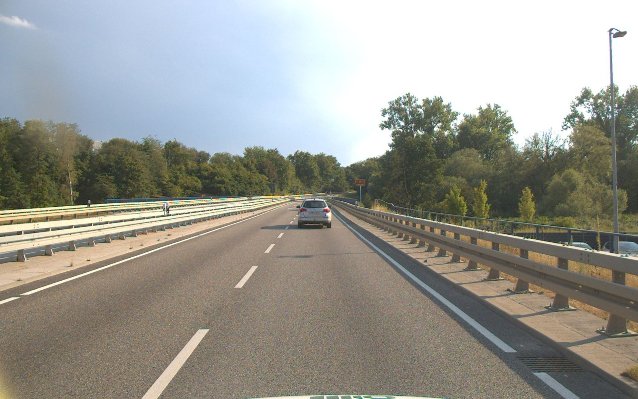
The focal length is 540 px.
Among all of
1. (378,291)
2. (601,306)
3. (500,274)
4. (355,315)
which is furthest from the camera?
(378,291)

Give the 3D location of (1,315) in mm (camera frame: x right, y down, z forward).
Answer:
(-4474, 1580, 7449)

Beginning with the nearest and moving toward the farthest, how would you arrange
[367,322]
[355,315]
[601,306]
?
1. [601,306]
2. [367,322]
3. [355,315]

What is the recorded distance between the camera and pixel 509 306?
25.9ft

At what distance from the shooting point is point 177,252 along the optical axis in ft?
53.8

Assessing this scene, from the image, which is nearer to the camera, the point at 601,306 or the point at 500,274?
the point at 601,306

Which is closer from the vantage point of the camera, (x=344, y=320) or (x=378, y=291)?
(x=344, y=320)

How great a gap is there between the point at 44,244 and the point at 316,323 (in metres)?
8.88

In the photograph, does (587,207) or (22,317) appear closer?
(22,317)

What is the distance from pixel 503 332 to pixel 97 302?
6072mm

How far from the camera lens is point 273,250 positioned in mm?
17121

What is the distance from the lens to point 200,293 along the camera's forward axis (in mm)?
9398

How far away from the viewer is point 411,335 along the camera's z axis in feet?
21.1

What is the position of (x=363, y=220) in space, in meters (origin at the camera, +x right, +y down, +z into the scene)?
(2.60, 1.50, 35.34)

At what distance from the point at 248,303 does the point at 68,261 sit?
287 inches

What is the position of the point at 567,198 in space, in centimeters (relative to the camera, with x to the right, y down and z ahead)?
(3256, 24, 7197)

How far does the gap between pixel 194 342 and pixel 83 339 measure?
135 cm

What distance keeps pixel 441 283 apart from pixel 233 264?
209 inches

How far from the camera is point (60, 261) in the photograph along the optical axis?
44.1 ft

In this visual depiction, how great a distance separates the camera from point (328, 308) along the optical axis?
8.02 metres

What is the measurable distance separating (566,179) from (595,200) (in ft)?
15.7

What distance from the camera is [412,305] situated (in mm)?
8258

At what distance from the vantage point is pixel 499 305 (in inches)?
310
